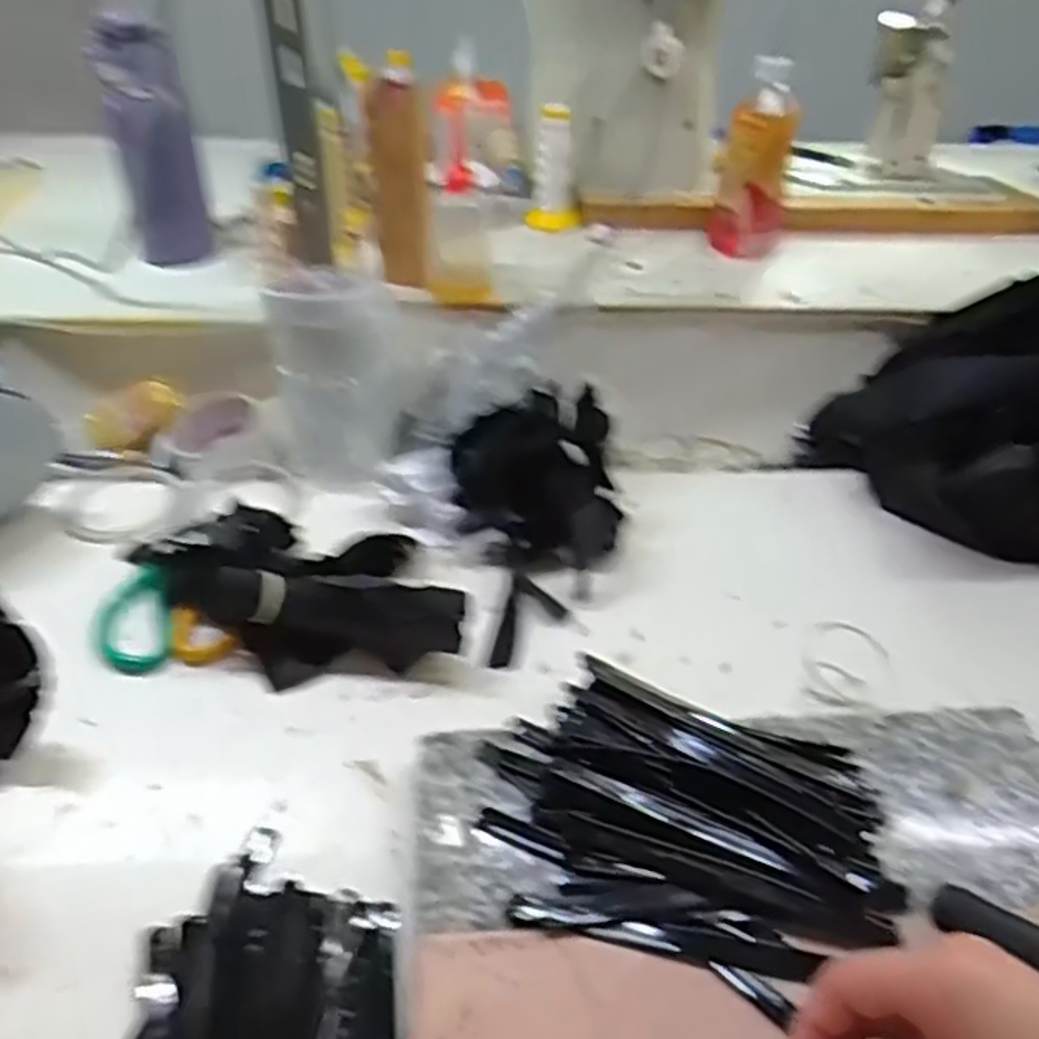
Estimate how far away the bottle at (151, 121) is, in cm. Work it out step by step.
Endpoints: (121, 11), (185, 264)
Physical span ≈ 25.4 cm
Apparent span = √((185 − 121)² + (264 − 11)²) = 261 px
Focal length ≈ 890 px
Distance from the camera = focal length × physical span / apparent span = 890 × 25.4 / 261 = 86.6 cm
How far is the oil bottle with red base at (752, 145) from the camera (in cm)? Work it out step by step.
Endpoints: (770, 55), (737, 260)
Physical span ≈ 20.7 cm
Apparent span = √((770 − 737)² + (260 − 55)²) = 208 px
Distance from the camera = focal length × physical span / apparent span = 890 × 20.7 / 208 = 88.6 cm
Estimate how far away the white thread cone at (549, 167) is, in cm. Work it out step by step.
Endpoints: (553, 103), (553, 232)
Physical span ≈ 14.0 cm
Apparent span = 232 − 103 = 129 px
Distance from the camera = focal length × physical span / apparent span = 890 × 14.0 / 129 = 96.6 cm
